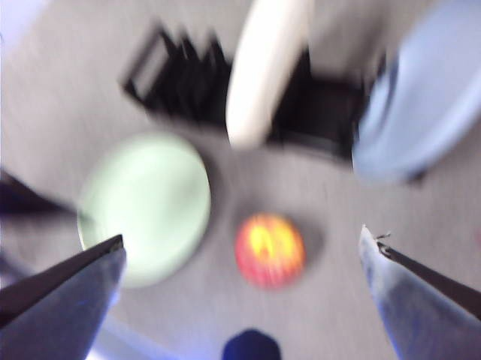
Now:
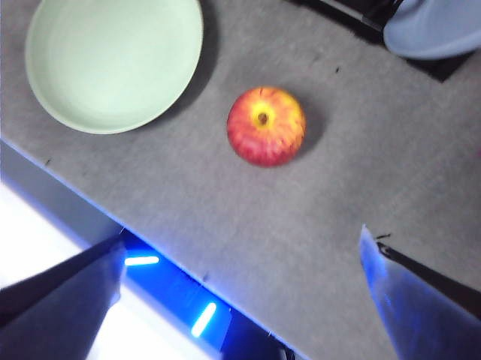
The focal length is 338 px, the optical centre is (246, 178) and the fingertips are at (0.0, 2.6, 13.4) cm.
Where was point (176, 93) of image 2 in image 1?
[197, 237]
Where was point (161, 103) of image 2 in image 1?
[185, 248]
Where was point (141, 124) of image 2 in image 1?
[172, 270]
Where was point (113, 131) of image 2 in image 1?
[153, 281]
